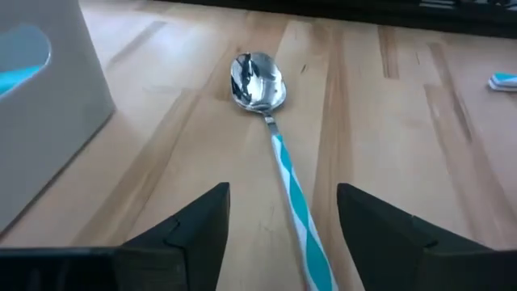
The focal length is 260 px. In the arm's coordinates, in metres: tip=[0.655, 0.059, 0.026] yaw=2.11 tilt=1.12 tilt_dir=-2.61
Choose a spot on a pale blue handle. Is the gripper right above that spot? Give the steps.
Pale blue handle: at (317, 266)
Where the gripper would land: (281, 217)
Error right in the picture ≈ 0.014 m
Error up in the picture ≈ -0.023 m
Picture right, in the arm's axes = (cos(yaw), sin(yaw)) = (cos(2.11), sin(2.11)) = (-0.513, 0.858)
Picture up, in the arm's axes = (-sin(yaw), cos(yaw)) = (-0.858, -0.513)
Move = error right × picture right + error up × picture up = 0.014 × (-0.513, 0.858) + (-0.023) × (-0.858, -0.513) = (0.013, 0.024) m
New position = tip + move = (0.655, 0.059) + (0.013, 0.024) = (0.668, 0.083) m
Distance to move = √(0.013² + 0.024²) = 0.027 m
Lined up (within 0.02 m)? 0.027 ≥ 0.02, so no
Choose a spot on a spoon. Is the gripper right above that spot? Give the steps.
Spoon: at (259, 91)
Where the gripper would land: (281, 217)
Error right in the picture ≈ -0.011 m
Error up in the picture ≈ 0.081 m
Picture right, in the arm's axes = (cos(yaw), sin(yaw)) = (cos(2.11), sin(2.11)) = (-0.513, 0.858)
Picture up, in the arm's axes = (-sin(yaw), cos(yaw)) = (-0.858, -0.513)
Move = error right × picture right + error up × picture up = -0.011 × (-0.513, 0.858) + 0.081 × (-0.858, -0.513) = (-0.064, -0.051) m
New position = tip + move = (0.655, 0.059) + (-0.064, -0.051) = (0.591, 0.008) m
Distance to move = √((-0.064)² + (-0.051)²) = 0.082 m
Lined up (within 0.02 m)? 0.082 ≥ 0.02, so no
